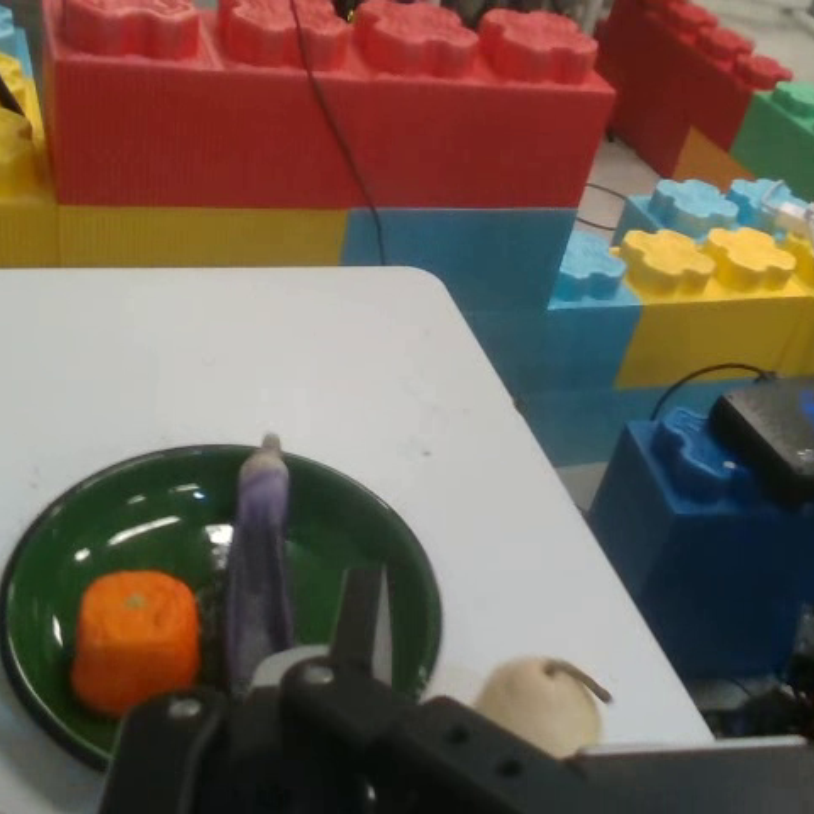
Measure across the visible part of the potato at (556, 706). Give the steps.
True size ≈ 5.6 cm
Endpoints: (494, 671), (601, 732)
Apparent size = √((601 − 494)² + (732 − 671)²) = 123 px
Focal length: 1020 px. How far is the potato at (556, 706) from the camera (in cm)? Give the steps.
Depth = focal length × true size / apparent size = 1020 × 5.6 / 123 = 46.4 cm
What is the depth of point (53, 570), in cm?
54.6
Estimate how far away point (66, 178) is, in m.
1.008
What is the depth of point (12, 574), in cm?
52.1
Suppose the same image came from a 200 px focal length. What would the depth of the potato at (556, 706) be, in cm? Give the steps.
Depth = focal length × true size / apparent size = 200 × 5.6 / 123 = 9.1 cm
